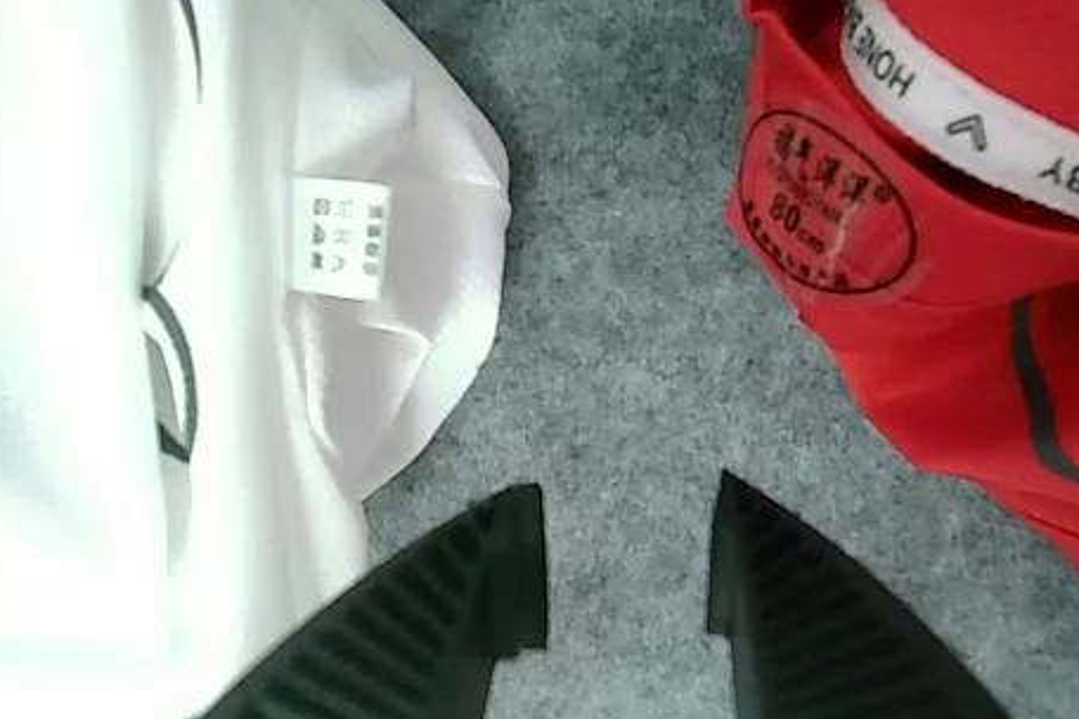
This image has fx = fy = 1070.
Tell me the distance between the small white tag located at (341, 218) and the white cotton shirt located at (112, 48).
~3.2 centimeters
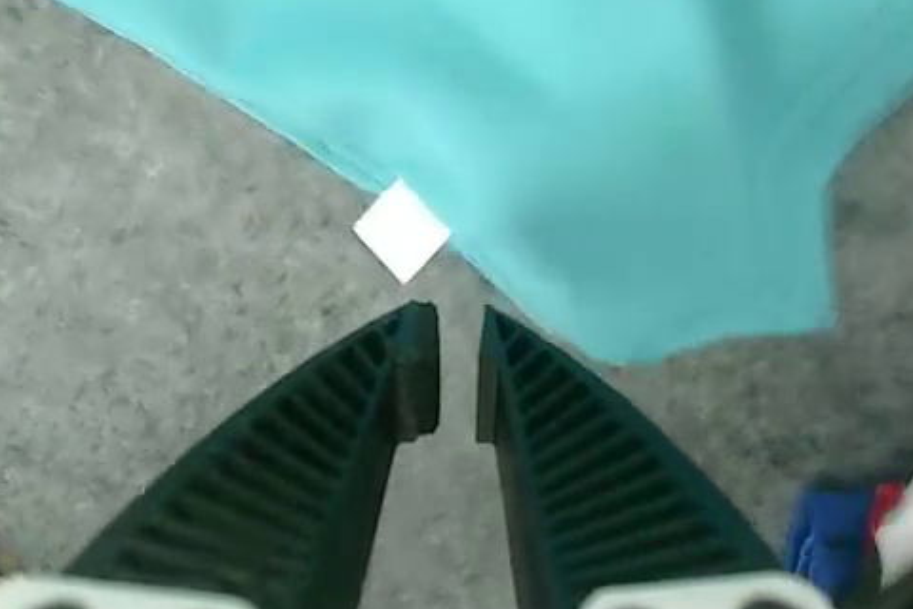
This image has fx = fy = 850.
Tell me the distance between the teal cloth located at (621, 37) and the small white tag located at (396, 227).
~6.1 centimeters
